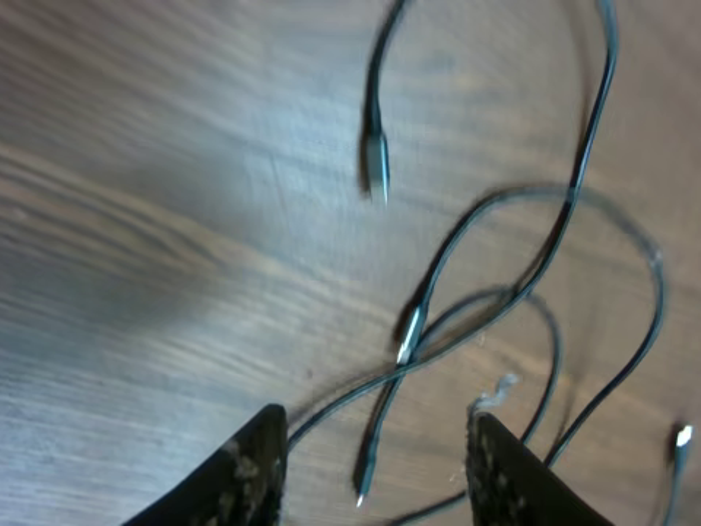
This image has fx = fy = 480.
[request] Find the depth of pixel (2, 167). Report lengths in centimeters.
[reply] The camera is 18.4cm from pixel (2, 167).
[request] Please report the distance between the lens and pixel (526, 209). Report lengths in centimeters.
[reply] Maybe 26.3cm.
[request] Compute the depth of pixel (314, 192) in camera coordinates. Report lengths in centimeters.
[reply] Pixel (314, 192) sits about 22.3cm away.
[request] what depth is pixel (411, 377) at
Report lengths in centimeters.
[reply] Maybe 26.7cm.
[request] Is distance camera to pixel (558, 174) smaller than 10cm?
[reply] No.
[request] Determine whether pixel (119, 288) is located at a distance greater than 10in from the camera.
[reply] No.
